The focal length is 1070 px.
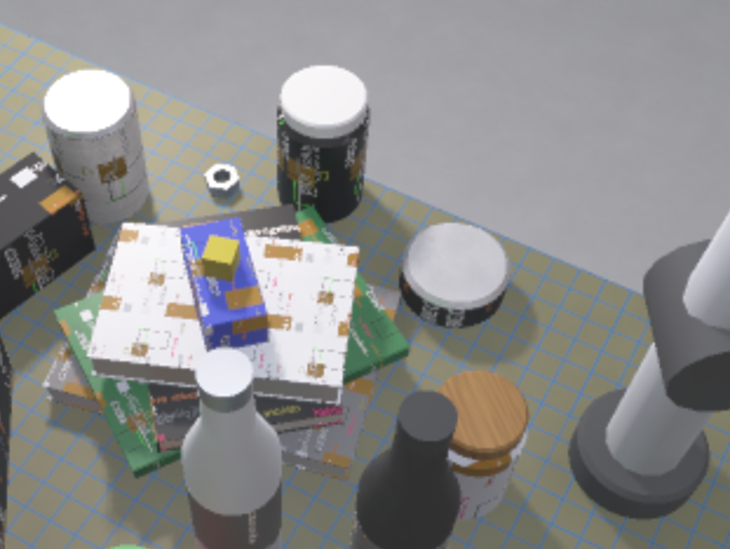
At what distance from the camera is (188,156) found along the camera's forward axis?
95.1cm

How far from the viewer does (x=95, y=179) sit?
0.849 m

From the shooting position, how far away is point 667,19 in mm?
2398

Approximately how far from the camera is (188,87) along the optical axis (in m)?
2.204

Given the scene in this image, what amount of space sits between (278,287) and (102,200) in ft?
0.628

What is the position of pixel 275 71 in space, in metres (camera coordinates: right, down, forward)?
(-0.187, -0.417, 2.245)

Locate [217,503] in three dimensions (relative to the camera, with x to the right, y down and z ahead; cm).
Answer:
(-8.7, 13.4, 61.5)

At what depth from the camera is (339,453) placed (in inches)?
29.96

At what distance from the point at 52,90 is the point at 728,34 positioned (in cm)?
187.5

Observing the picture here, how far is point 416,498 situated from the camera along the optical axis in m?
0.582

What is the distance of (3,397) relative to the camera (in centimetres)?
76.3

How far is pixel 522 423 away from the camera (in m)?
0.688
